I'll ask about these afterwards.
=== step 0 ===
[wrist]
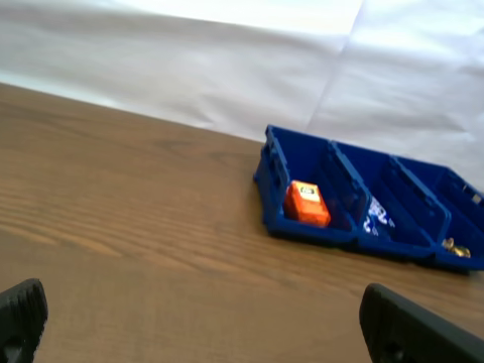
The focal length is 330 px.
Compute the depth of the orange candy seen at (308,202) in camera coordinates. That's 39.1 centimeters.
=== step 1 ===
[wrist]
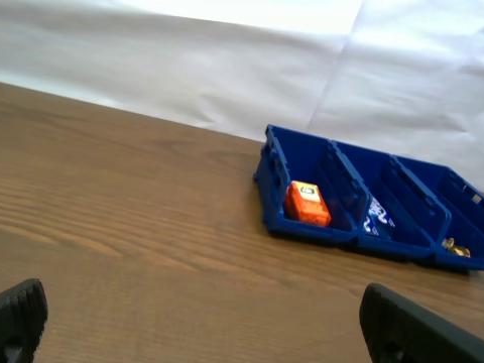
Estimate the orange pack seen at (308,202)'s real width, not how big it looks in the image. About 5.0 centimeters, judging by the image.
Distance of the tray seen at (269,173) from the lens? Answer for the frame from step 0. It's roughly 42.5 centimeters from the lens.
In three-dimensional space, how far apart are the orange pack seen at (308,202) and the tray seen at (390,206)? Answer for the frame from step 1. Around 16.0 centimeters, point to point.
